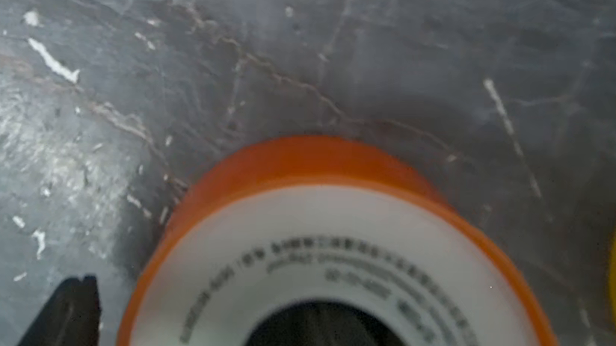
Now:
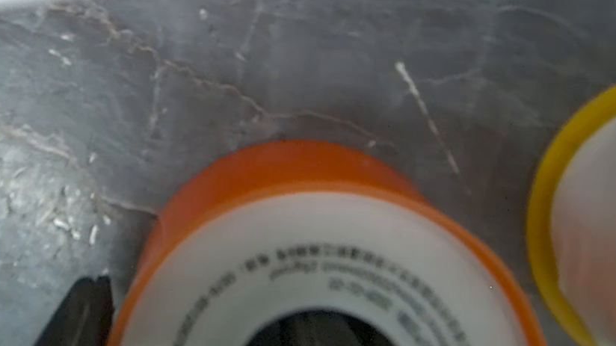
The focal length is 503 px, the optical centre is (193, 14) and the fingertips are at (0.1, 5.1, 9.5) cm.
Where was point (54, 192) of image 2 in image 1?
[130, 170]
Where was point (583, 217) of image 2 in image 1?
out of view
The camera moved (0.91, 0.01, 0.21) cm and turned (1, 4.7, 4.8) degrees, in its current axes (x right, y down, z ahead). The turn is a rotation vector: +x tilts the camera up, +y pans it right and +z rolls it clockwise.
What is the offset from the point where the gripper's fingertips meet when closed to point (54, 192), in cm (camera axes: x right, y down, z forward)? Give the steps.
Same point in image 1: (130, 170)
Lens distortion: small
Corrected for the turn = (130, 170) rotated by (-1, -4.7, -4.8) degrees = (101, 188)
Parallax in x = 101 - 54 = 47 px
Pixels from centre = 101 - 193 = -92 px
Depth = (focal length * move right - pixels from centre * move ahead) / parallax = (503 * 0.91 - (-92) * 0.21) / 47 = (457.73 - (-19.32)) / 47 = 477.05 / 47 = 10.2 cm
Right of the camera: about -2.8 cm
Down from the camera: about 3.3 cm
Offset = (right, down, depth) - fingertips = (-2.8, 3.3, 10.2) - (0.1, 5.1, 9.5) = (-2.9, -1.8, 0.7) cm
If I closed now, would that point be between the fingertips? maybe
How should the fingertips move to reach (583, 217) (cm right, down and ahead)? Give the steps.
Same point in image 1: out of view, so can't triangulate
Estimated depth: about 8.9 cm
Right of the camera: about 6.9 cm
Down from the camera: about 3.4 cm
Offset = (right, down, depth) - fingertips = (6.9, 3.4, 8.9) - (0.1, 5.1, 9.5) = (6.8, -1.7, -0.6) cm
If I closed now, would that point be between the fingertips? no
